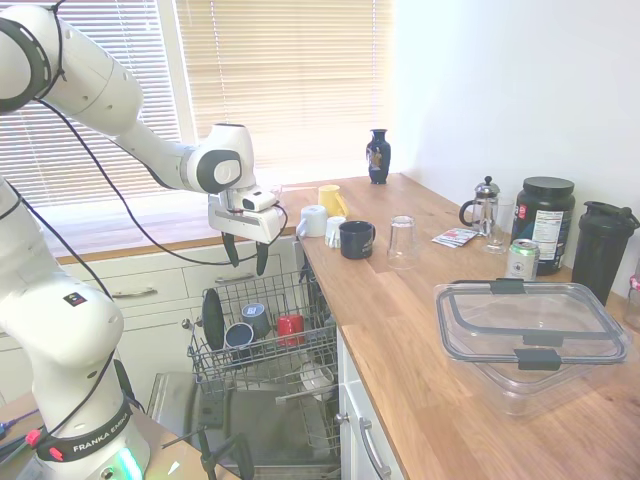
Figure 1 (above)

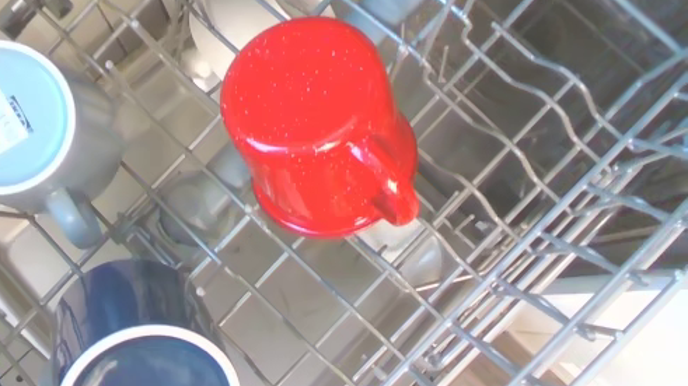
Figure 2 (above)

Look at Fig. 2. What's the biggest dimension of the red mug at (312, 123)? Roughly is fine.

Approximately 11 cm.

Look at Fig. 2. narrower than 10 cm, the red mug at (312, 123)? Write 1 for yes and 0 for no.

1

